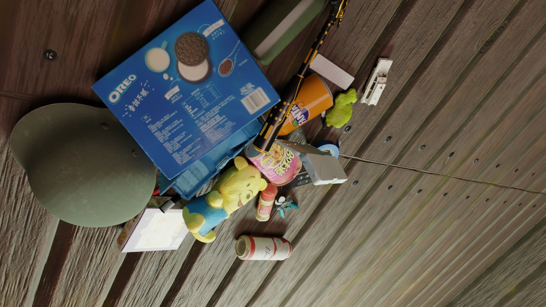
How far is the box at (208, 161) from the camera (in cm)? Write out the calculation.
Edge pixels: (157, 183), (261, 127)
Physical span across the line of sight ~ 23.0 cm
Span in the image = sqrt((261 - 157)**2 + (183 - 127)**2) = 118 px
Focal length ~ 390 px
Depth = focal length * physical span / span in the image = 390 * 23.0 / 118 = 76.0 cm
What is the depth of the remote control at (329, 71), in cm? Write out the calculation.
Edge pixels: (313, 60), (350, 84)
Physical span across the line of sight ~ 9.5 cm
Span in the image = sqrt((350 - 313)**2 + (84 - 60)**2) = 44 px
Depth = focal length * physical span / span in the image = 390 * 9.5 / 44 = 84.2 cm
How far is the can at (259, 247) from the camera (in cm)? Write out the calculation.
Edge pixels: (234, 247), (292, 249)
Physical span across the line of sight ~ 16.4 cm
Span in the image = sqrt((292 - 234)**2 + (249 - 247)**2) = 58 px
Depth = focal length * physical span / span in the image = 390 * 16.4 / 58 = 110.3 cm
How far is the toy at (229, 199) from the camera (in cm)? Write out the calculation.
Edge pixels: (255, 167), (190, 232)
Physical span across the line of sight ~ 20.7 cm
Span in the image = sqrt((255 - 190)**2 + (232 - 167)**2) = 92 px
Depth = focal length * physical span / span in the image = 390 * 20.7 / 92 = 87.8 cm
